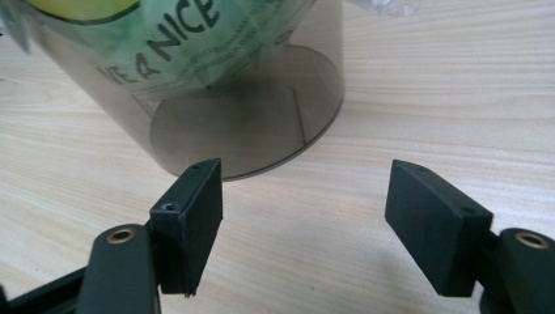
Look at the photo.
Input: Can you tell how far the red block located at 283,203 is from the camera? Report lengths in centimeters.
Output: I don't see the red block anywhere in the frame.
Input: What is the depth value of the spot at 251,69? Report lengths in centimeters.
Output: 11.6 centimeters
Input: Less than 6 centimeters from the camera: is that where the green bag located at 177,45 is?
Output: no
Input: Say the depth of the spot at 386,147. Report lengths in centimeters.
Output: 14.8 centimeters
